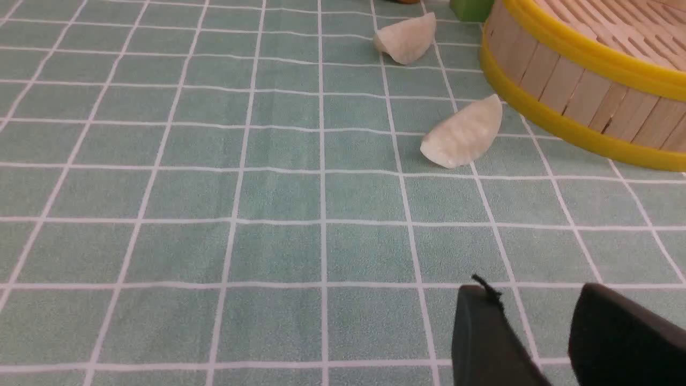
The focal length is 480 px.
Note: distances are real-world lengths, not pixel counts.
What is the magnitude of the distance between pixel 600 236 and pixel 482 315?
21.7 cm

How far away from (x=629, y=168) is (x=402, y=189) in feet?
0.527

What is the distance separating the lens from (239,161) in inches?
11.62

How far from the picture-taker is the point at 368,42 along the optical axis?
40.6 centimetres

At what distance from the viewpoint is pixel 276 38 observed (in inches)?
15.61

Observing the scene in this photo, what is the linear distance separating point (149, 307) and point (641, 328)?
198mm

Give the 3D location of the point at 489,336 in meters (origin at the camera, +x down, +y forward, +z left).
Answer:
(0.026, 0.093, -0.027)

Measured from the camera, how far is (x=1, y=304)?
0.719 ft

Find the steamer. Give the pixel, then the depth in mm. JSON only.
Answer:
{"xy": [584, 80], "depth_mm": 308}

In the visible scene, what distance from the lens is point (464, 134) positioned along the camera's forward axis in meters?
0.311

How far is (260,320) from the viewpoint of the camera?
0.223 metres

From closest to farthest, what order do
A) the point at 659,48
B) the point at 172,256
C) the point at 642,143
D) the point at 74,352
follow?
1. the point at 74,352
2. the point at 172,256
3. the point at 642,143
4. the point at 659,48

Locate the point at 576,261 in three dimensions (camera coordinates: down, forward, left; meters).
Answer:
(0.034, 0.266, -0.126)

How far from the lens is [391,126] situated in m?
0.332

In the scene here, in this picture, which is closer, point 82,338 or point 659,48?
point 82,338

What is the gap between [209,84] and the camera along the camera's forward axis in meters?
0.347

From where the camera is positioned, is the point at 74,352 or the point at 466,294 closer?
the point at 466,294

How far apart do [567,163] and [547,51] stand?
74mm
